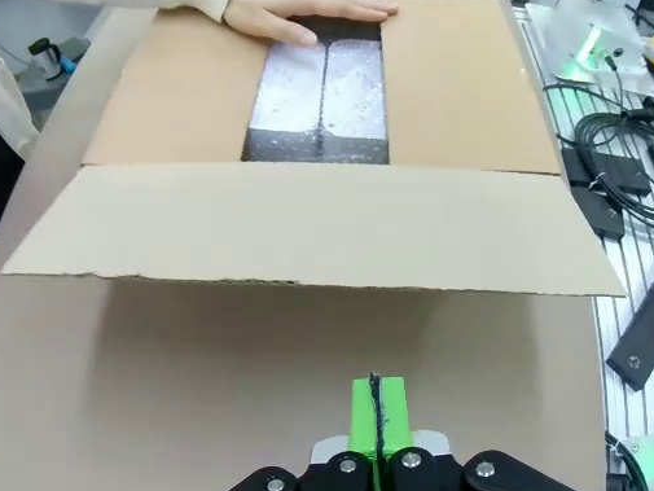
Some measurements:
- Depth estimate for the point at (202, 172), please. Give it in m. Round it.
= 0.30
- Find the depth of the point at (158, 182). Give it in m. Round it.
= 0.29
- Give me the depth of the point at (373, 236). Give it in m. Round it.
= 0.24
